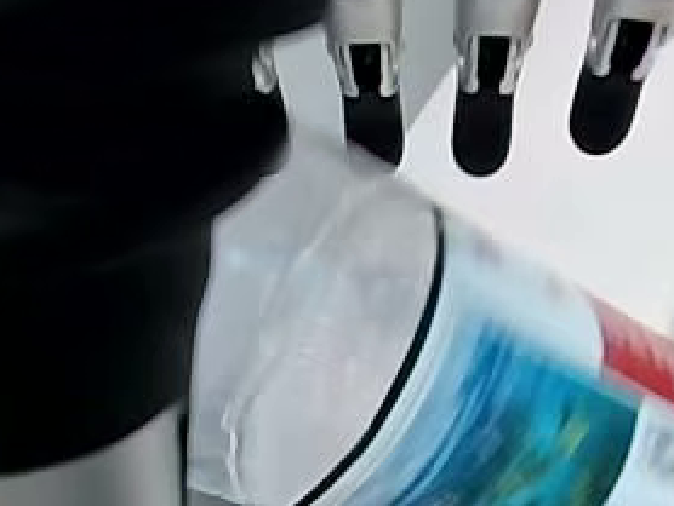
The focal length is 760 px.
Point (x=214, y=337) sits 98 millimeters from the camera.
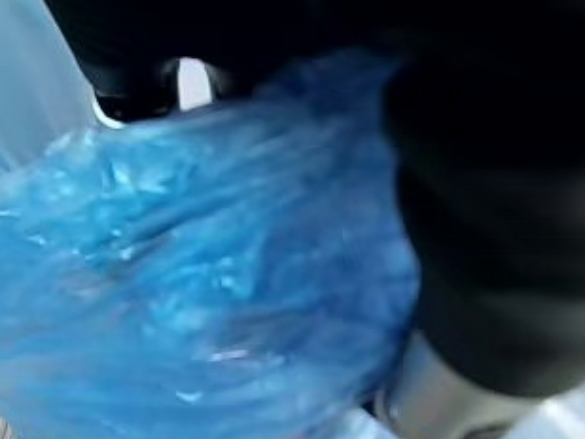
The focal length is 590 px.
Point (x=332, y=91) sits 102 millimeters from the camera.
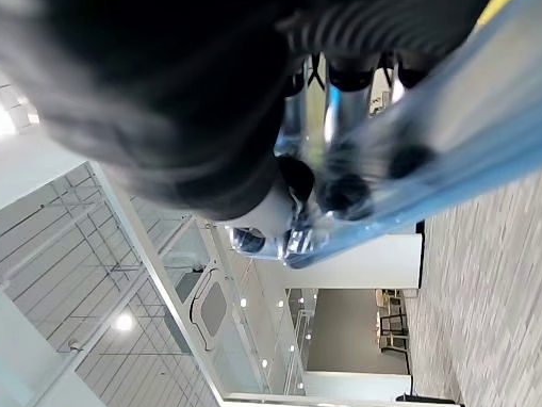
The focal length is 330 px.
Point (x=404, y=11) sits 62 millimeters from the camera.
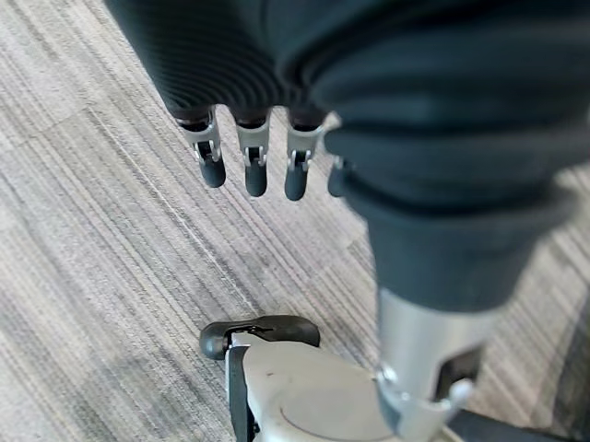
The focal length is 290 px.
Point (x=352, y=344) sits 485 millimeters from the camera.
